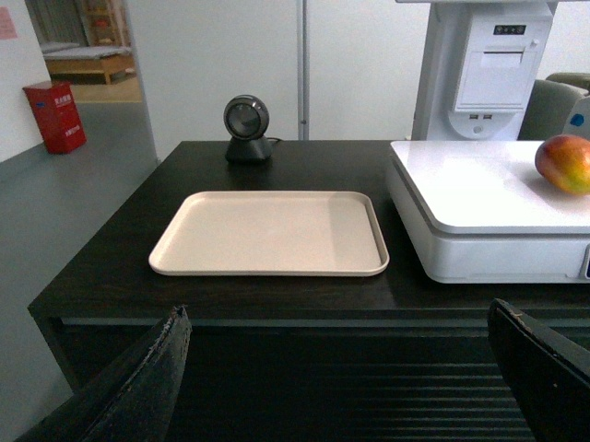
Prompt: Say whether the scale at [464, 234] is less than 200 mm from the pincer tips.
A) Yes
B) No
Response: B

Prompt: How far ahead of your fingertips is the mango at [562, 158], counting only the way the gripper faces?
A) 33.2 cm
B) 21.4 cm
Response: A

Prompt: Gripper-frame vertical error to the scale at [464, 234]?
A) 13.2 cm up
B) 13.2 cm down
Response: B

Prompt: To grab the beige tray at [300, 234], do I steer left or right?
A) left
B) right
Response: A

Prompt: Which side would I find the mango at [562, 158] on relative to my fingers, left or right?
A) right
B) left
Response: A

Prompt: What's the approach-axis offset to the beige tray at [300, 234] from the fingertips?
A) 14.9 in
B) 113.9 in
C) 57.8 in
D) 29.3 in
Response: A

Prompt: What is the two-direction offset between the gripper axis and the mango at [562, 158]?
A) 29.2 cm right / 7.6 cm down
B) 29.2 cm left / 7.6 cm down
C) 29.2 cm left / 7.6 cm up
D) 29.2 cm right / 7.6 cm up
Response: A

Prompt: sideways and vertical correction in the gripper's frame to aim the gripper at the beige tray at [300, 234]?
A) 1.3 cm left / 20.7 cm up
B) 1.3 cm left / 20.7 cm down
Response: B

